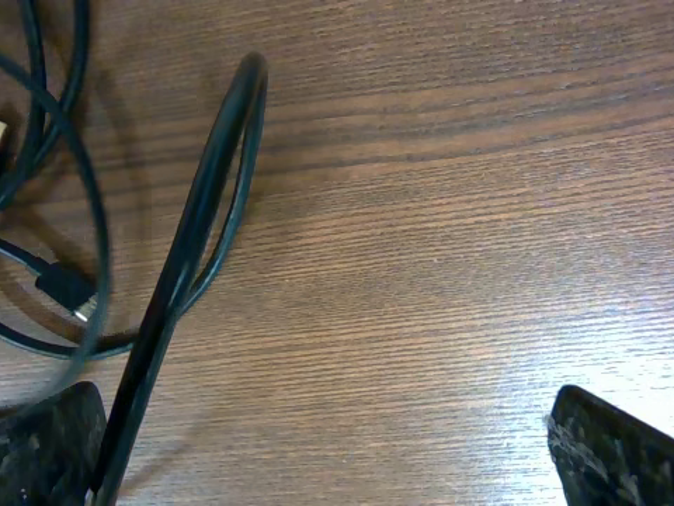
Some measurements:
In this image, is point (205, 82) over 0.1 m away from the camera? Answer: yes
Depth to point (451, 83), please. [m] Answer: 0.187 m
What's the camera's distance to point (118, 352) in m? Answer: 0.203 m
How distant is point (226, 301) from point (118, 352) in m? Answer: 0.056 m
